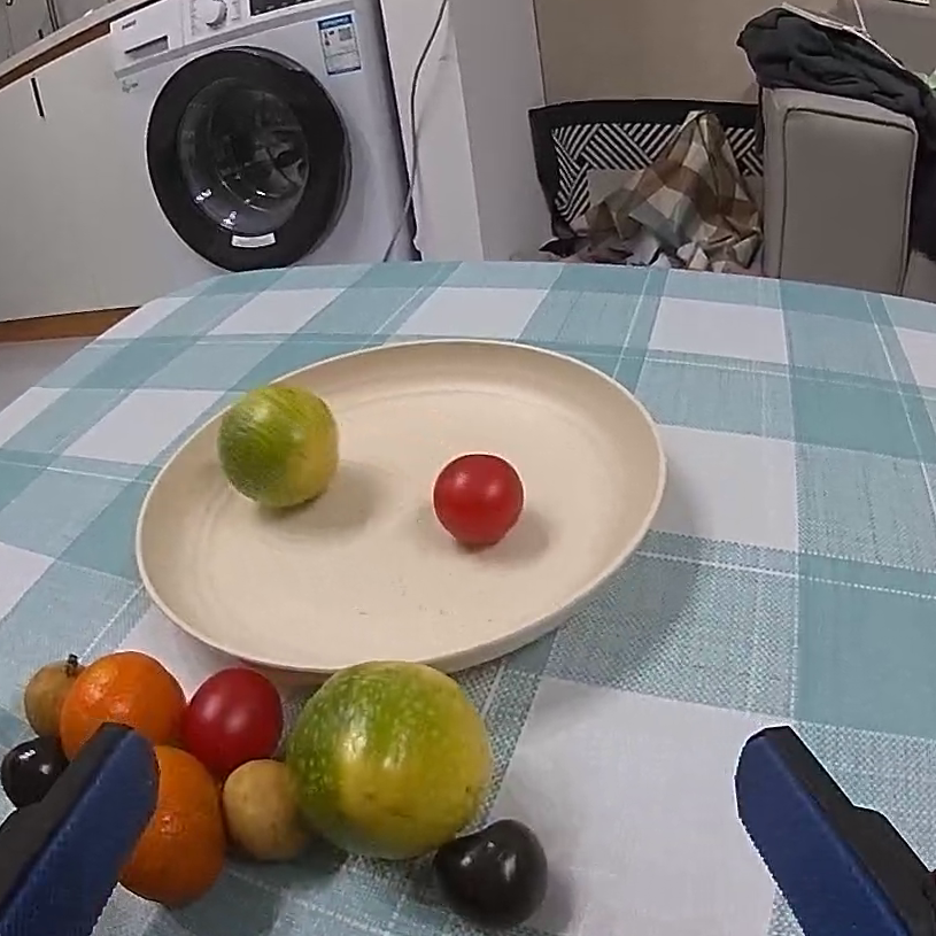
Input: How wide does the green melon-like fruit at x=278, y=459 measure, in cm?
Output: Approximately 4.8 centimeters
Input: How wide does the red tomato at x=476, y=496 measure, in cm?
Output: Approximately 3.1 centimeters
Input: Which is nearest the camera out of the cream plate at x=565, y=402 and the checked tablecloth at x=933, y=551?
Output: The checked tablecloth
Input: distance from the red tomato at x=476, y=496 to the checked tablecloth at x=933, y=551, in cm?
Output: Approximately 17.4 centimeters
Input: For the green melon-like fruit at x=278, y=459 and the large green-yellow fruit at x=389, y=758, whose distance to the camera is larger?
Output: The green melon-like fruit
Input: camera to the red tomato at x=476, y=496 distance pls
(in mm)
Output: Approximately 232 millimeters
